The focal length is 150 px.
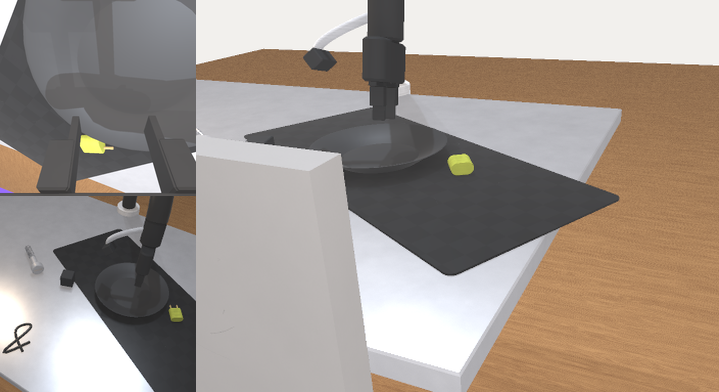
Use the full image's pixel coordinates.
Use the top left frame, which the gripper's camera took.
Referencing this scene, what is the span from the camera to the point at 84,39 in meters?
0.14

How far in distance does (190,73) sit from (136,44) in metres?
0.06

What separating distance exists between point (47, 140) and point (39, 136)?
0.02 metres

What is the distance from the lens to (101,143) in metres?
0.23

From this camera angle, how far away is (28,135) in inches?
11.39

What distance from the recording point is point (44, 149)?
30.9 cm

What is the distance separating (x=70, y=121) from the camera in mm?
191

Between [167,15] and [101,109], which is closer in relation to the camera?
[167,15]

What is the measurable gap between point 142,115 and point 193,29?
0.331 feet

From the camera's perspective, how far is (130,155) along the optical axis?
0.24 m

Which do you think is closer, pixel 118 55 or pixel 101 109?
pixel 118 55

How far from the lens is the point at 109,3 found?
0.12 m

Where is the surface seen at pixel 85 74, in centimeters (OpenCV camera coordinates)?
(-1.4, -2.7, 16.4)

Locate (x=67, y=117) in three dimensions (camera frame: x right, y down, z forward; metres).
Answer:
(-0.039, 0.026, 0.188)

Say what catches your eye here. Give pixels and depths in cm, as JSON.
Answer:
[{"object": "plug", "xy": [92, 145], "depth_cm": 22.0}, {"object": "plate", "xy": [134, 65], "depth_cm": 14.4}]

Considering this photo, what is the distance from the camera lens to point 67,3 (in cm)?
11.8

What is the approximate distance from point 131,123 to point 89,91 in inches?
2.66
